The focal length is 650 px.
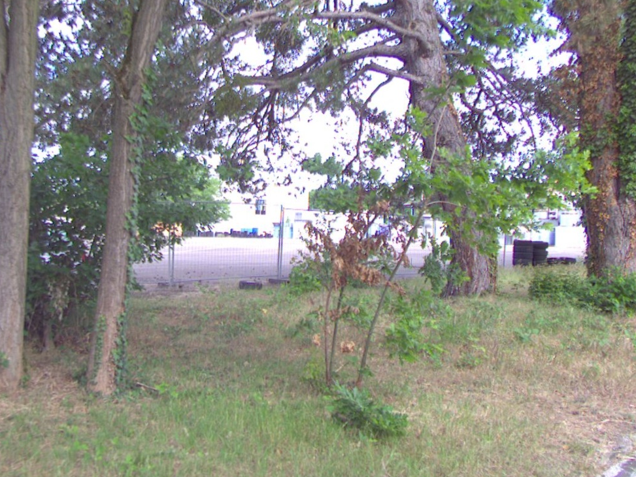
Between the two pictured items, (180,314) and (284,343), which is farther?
(180,314)

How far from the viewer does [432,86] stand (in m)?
4.53

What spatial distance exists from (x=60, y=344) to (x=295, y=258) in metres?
24.5

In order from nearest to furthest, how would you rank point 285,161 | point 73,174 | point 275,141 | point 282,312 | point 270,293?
point 73,174, point 282,312, point 270,293, point 285,161, point 275,141

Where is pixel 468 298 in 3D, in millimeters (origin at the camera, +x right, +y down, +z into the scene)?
(2357, 932, 10779)

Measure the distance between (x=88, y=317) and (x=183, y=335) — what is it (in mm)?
1245

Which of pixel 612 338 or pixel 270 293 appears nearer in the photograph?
pixel 612 338

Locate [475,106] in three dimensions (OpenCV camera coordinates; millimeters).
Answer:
(3554, -2935, 15592)

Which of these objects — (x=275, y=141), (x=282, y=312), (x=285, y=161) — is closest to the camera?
(x=282, y=312)

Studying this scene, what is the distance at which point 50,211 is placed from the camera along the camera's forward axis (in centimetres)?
632

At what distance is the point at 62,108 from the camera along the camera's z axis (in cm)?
757

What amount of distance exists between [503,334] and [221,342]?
3100 millimetres

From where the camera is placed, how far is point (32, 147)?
451cm

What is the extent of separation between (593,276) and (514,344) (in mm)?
4418

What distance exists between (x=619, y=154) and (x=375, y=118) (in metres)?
7.96

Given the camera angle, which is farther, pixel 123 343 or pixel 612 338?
pixel 612 338

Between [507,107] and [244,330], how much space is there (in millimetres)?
11812

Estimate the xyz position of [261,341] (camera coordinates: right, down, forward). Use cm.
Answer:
(-67, 115, 751)

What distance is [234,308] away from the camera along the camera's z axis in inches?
378

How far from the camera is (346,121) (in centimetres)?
1873

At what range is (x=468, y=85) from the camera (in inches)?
180

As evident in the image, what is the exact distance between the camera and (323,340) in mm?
7664

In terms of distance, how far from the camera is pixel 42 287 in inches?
224
